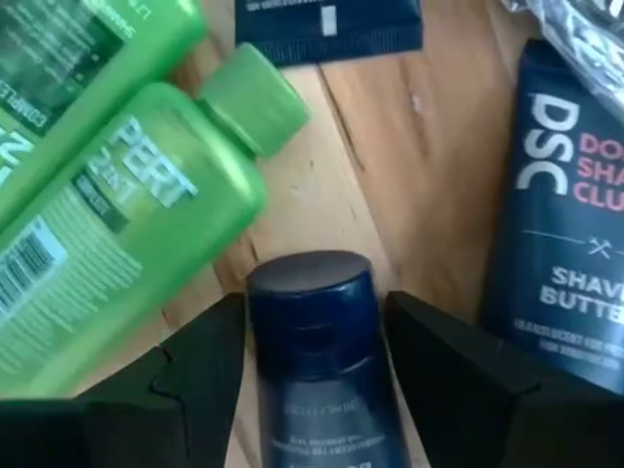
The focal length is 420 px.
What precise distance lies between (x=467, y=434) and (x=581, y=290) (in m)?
0.042

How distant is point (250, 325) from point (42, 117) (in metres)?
0.069

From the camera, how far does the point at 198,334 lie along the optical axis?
0.077 metres

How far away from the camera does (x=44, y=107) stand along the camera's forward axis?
0.085 metres

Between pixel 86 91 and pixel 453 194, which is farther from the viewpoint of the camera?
pixel 453 194

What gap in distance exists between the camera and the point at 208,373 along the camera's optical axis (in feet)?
0.224

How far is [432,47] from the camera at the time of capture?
0.107m

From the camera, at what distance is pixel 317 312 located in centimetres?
9.2

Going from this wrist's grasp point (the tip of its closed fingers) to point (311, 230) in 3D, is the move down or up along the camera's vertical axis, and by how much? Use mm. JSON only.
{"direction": "up", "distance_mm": 20}

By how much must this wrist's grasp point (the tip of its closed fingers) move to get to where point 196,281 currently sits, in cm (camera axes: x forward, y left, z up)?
(0.4, 3.4, 0.6)

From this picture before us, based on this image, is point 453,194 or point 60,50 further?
point 453,194

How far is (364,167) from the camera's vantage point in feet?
0.362

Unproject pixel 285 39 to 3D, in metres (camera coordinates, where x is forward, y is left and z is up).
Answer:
(0.101, 0.007, 0.047)

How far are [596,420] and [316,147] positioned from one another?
0.081 metres

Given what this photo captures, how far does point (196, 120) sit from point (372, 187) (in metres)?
0.048

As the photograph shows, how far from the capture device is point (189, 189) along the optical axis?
8.7cm

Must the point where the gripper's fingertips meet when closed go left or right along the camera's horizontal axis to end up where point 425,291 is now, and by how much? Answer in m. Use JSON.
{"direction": "right", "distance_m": 0.027}

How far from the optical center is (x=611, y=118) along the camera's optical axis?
0.095 metres

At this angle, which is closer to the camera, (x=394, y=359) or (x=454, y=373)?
(x=454, y=373)

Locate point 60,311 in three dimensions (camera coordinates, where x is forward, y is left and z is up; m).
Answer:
(0.090, 0.056, -0.017)

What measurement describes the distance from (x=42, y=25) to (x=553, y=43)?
0.352 ft

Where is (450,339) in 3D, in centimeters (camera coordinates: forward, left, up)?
(7.8, -2.5, -1.9)

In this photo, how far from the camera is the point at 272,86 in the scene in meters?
0.088

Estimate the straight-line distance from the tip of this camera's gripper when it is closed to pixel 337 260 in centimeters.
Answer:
1.3
